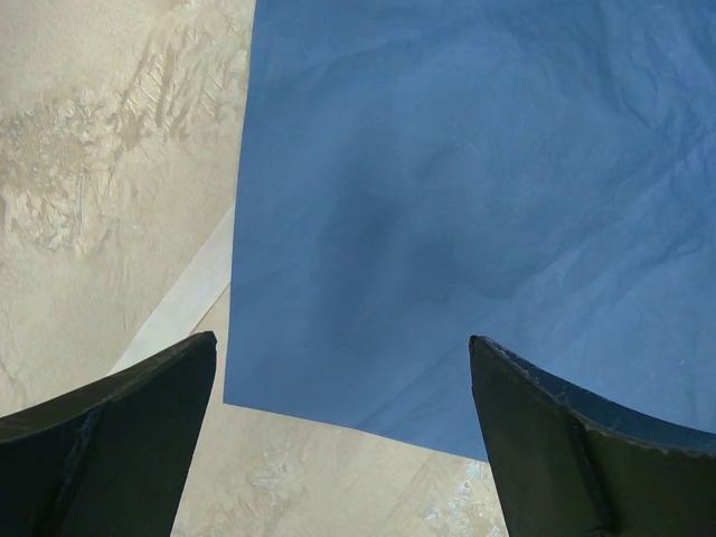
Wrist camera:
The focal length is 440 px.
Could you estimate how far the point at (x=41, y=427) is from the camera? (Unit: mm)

About 72mm

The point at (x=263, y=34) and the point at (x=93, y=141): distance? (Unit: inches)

About 4.4in

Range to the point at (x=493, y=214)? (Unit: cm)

About 23.0cm

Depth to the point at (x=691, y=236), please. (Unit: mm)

About 225mm

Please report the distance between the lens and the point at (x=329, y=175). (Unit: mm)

About 232mm

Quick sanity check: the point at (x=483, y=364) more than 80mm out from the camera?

Yes

